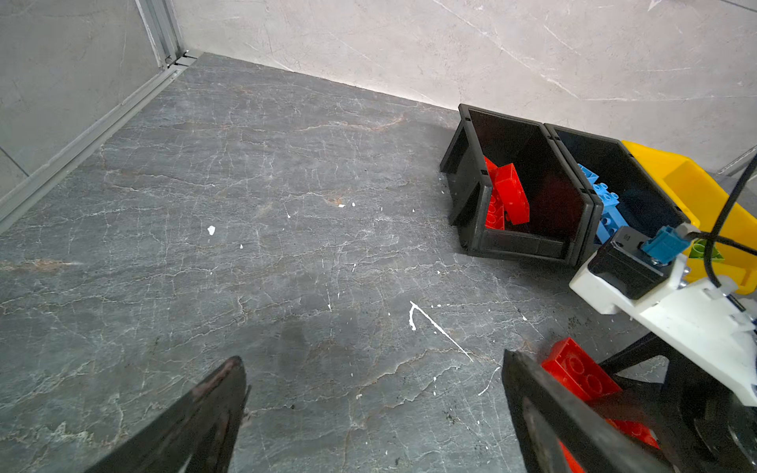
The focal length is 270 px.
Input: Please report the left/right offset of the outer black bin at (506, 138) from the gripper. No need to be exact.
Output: I'd say 18 cm to the right.
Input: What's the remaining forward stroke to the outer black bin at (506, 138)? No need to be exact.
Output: Estimated 31 cm.
